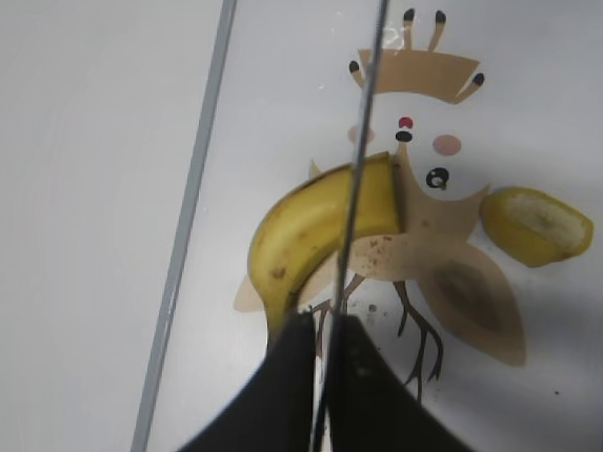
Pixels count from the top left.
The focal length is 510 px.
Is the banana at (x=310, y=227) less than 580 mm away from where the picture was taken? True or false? true
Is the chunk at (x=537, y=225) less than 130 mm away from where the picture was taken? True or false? false
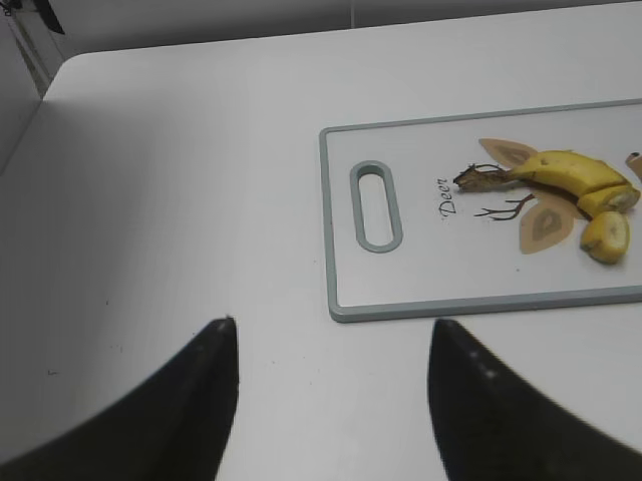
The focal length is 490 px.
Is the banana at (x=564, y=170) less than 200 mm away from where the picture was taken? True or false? false
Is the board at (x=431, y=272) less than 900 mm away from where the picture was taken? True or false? true
